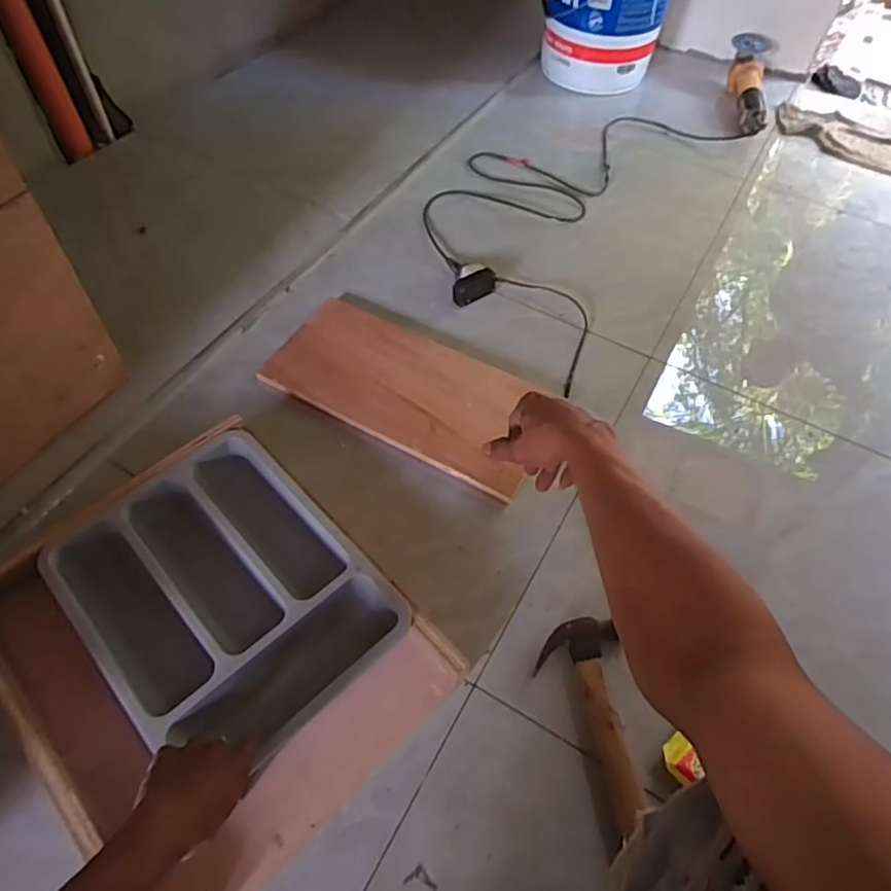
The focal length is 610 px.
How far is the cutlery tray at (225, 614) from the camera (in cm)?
71.3
